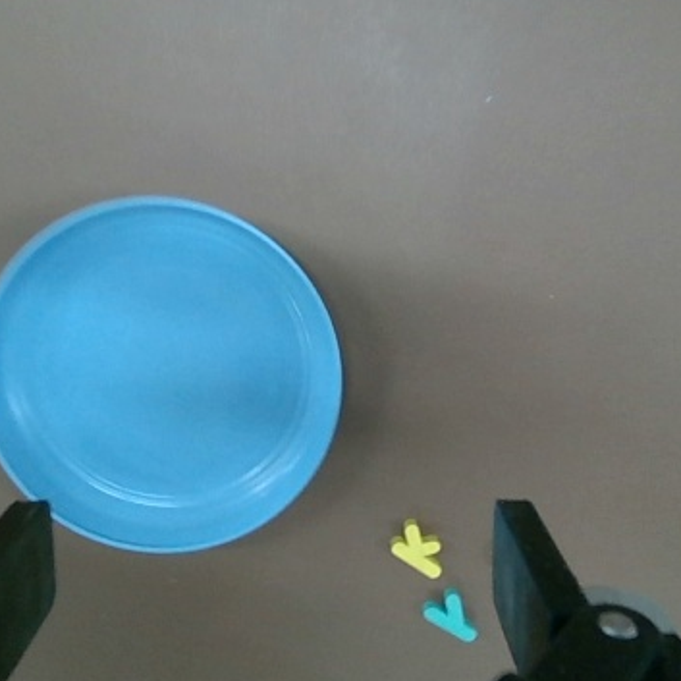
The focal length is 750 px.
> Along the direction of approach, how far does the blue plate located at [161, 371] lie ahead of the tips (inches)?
10.1
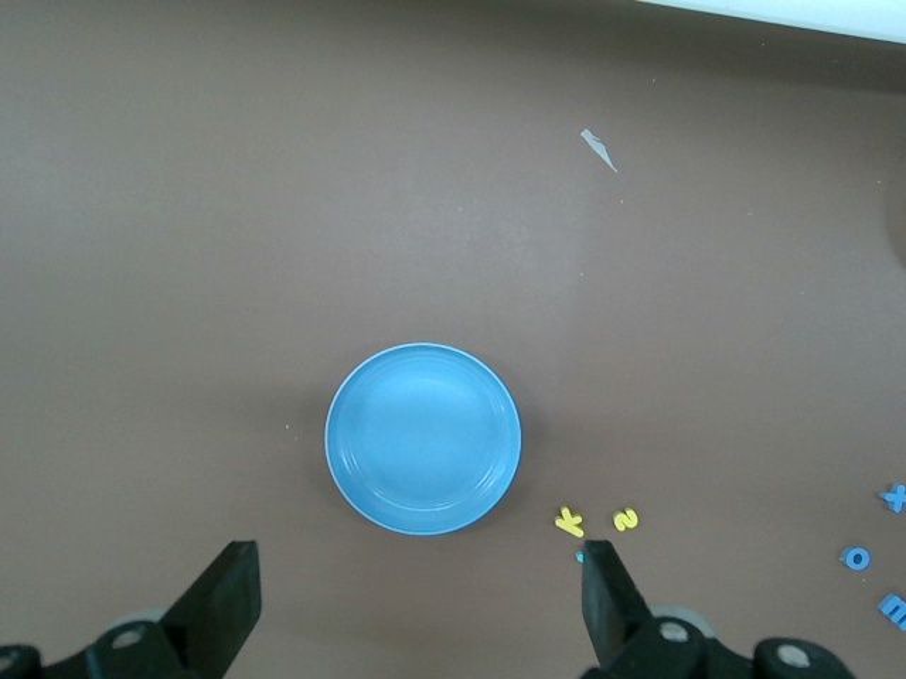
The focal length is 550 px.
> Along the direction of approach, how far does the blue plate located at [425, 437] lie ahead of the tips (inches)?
16.0
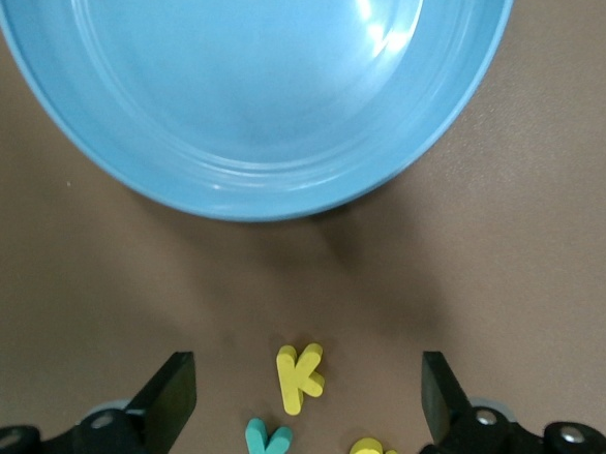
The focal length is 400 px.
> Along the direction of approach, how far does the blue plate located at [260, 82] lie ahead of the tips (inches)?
0.7
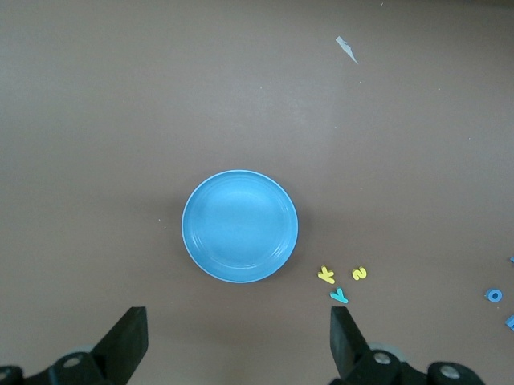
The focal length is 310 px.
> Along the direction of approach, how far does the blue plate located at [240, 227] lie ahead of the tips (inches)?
15.2
